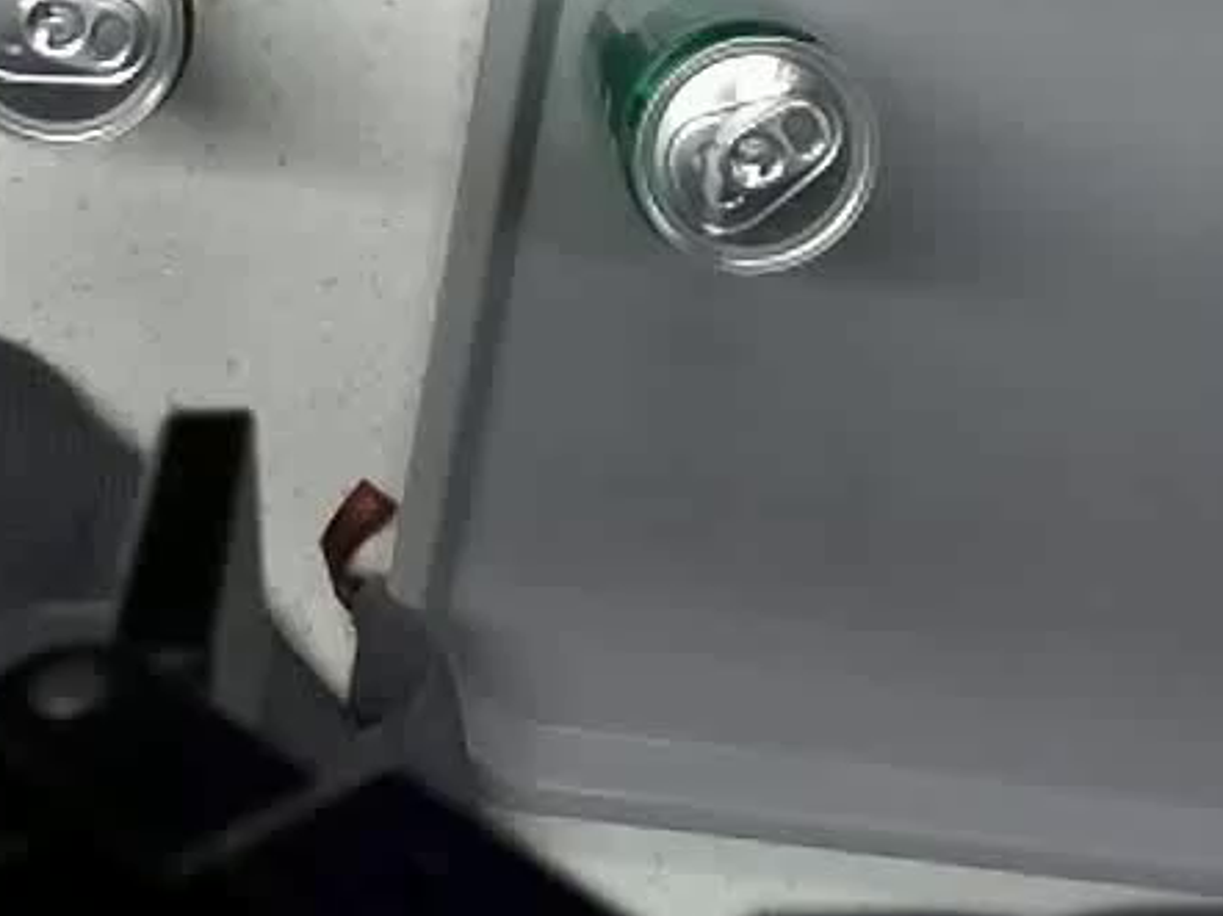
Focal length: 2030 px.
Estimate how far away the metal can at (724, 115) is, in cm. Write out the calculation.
True size ≈ 5.3 cm
Opposite edges: (625, 190), (820, 44)
Size in pixels = √((820 - 625)² + (190 - 44)²) = 244 px
Depth = focal length · true size / size in pixels = 2030 · 5.3 / 244 = 44.1 cm
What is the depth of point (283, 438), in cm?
57.3
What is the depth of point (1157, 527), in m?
0.59
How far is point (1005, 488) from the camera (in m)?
0.58
